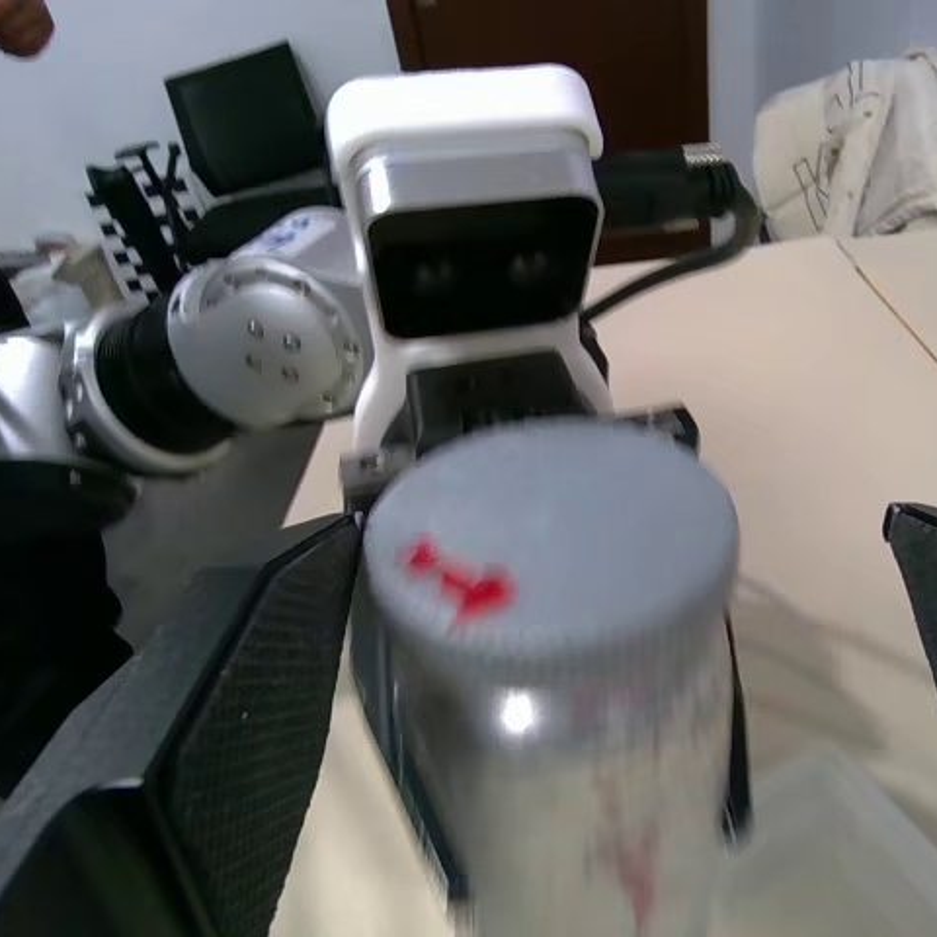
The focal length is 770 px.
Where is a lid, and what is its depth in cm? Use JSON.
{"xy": [553, 545], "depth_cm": 9.1}
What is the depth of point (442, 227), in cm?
13.3
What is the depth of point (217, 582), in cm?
7.3
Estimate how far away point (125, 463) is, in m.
0.279
